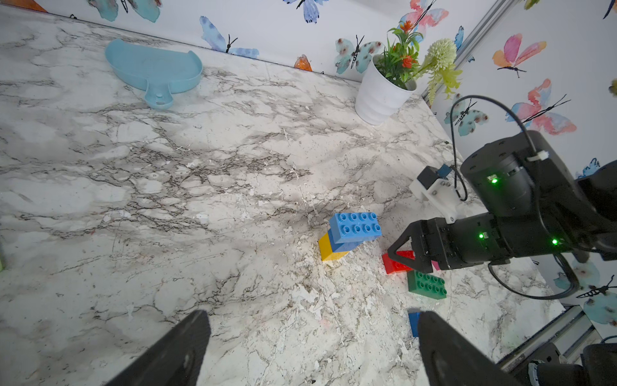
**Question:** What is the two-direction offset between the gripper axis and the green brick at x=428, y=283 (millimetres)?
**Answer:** The gripper should go 196 millimetres right and 197 millimetres down.

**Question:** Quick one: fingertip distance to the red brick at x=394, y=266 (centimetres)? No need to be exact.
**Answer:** Close to 30 centimetres.

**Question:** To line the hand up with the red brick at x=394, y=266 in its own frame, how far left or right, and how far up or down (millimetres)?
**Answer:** To center the red brick at x=394, y=266 on the tool axis, the gripper moves 138 millimetres right and 169 millimetres down.

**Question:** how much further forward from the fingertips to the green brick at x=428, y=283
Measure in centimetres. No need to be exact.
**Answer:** 20 centimetres forward.

